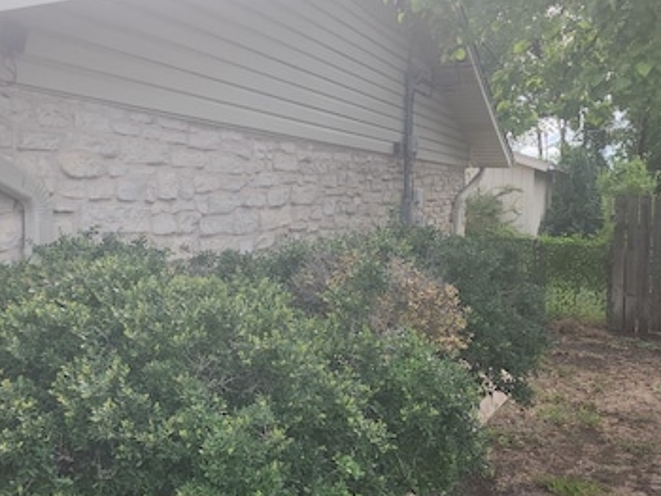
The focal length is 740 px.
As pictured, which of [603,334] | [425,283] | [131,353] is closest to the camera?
[131,353]

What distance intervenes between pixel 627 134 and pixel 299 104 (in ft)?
77.9

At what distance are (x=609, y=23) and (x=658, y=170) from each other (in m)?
15.0

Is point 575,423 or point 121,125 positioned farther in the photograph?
point 575,423

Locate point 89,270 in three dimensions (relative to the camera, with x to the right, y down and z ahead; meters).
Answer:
(-1.00, 0.09, 3.06)

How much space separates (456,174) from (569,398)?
6.49 m

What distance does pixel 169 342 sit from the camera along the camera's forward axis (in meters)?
2.55

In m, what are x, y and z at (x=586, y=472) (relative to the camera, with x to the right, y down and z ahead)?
(1.67, 1.47, 4.95)

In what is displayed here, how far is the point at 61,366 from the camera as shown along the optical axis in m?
2.45

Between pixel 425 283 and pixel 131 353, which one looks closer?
pixel 131 353

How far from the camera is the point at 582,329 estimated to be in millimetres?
10293

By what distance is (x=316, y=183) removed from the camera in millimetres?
7687

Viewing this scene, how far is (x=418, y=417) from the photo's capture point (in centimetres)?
287

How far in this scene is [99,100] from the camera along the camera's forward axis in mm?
4622

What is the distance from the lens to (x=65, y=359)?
8.32 ft

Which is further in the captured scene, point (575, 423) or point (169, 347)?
point (575, 423)

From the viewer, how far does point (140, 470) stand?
2.23 metres

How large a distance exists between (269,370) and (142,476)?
594 millimetres

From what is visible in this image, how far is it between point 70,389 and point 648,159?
20.0 meters

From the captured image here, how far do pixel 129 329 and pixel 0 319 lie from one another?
46 centimetres

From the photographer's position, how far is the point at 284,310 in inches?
121

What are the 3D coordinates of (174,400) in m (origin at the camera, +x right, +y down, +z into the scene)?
(-0.51, 0.50, 2.41)

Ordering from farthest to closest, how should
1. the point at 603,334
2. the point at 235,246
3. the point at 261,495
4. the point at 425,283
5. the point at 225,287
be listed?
1. the point at 603,334
2. the point at 235,246
3. the point at 425,283
4. the point at 225,287
5. the point at 261,495
